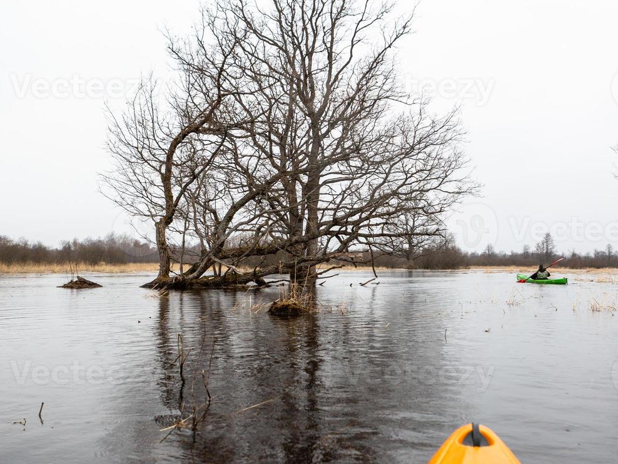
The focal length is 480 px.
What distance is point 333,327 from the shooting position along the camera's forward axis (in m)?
12.2

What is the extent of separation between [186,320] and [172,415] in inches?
333

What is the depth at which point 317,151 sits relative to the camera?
19.0 metres

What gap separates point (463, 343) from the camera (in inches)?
383

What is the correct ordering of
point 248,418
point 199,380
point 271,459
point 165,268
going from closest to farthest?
point 271,459
point 248,418
point 199,380
point 165,268

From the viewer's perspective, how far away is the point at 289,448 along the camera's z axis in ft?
14.4

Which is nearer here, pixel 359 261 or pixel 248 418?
pixel 248 418

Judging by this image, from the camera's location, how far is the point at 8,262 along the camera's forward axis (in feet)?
164

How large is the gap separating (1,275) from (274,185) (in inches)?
1444

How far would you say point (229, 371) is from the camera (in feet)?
24.9

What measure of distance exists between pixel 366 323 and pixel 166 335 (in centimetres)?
513

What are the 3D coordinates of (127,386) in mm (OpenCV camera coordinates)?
(-2484, 2135, 6761)

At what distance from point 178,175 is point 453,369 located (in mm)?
17524

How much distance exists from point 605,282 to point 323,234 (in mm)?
24570

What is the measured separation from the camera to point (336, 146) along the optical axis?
17.1 metres

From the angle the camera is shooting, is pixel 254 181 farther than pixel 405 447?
Yes

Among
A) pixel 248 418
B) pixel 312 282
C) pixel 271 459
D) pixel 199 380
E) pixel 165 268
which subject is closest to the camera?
pixel 271 459

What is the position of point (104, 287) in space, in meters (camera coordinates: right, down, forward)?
(-11.56, 3.15, 28.15)

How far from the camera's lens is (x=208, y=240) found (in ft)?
66.4

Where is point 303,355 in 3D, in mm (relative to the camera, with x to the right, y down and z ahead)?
(-89, 2240, 8663)

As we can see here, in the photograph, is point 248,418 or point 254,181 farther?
point 254,181

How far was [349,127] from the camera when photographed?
16804 millimetres

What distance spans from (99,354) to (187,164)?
12987 millimetres
